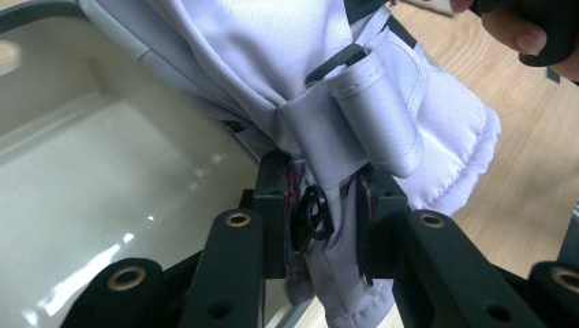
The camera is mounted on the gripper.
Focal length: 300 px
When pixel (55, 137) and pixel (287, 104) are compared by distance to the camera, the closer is pixel (287, 104).
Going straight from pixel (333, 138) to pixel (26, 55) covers 253 mm.
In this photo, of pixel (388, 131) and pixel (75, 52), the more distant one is pixel (75, 52).
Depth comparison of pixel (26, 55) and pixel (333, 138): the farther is pixel (26, 55).
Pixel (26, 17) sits 201 mm from the camera.
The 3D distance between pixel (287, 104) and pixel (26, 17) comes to 230 mm.
